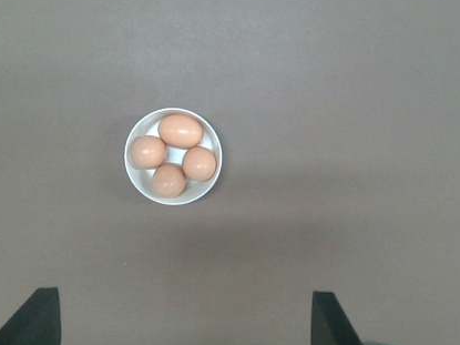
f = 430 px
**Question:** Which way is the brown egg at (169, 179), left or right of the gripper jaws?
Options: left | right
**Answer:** left

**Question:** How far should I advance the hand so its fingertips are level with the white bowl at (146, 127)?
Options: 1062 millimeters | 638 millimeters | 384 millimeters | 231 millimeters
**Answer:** 384 millimeters

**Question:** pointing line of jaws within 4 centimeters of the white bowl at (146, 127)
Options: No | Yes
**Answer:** No

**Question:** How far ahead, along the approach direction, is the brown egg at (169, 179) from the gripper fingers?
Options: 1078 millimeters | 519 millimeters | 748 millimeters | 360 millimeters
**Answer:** 360 millimeters

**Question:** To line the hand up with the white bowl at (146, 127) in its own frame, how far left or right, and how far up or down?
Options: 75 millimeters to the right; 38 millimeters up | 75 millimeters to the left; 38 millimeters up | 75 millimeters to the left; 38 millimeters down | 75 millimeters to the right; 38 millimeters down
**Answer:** 75 millimeters to the left; 38 millimeters up

